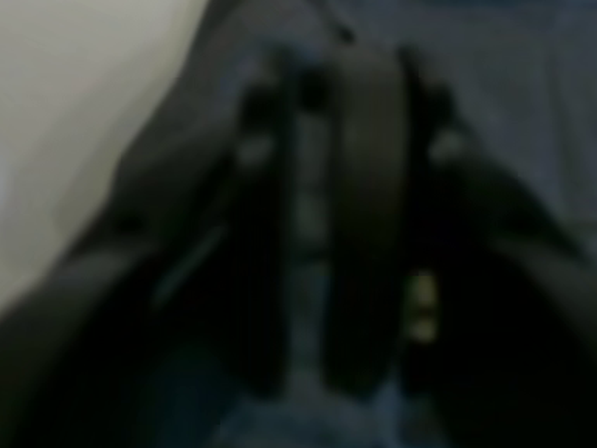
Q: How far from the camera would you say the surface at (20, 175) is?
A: 19.7cm
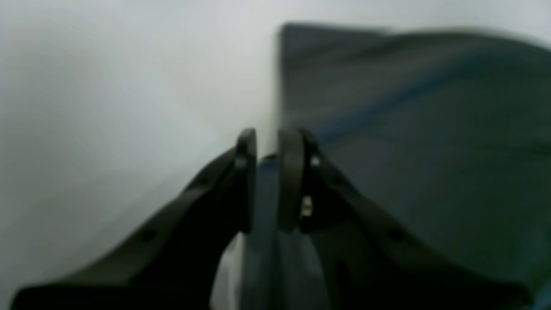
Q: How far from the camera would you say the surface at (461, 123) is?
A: 17.5cm
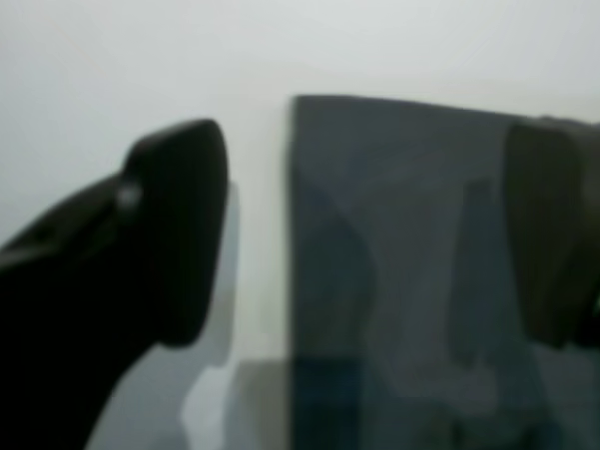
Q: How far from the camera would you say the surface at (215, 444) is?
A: 16.6cm
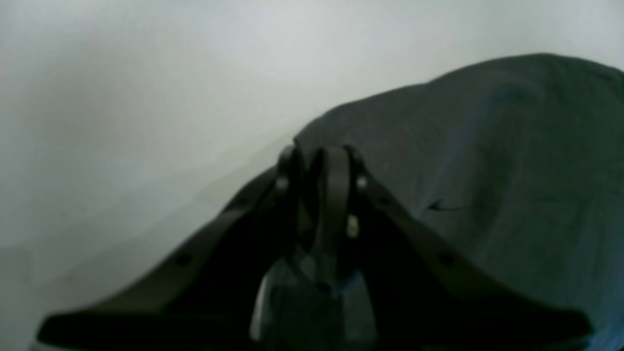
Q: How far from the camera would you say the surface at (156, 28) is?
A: 10.6cm
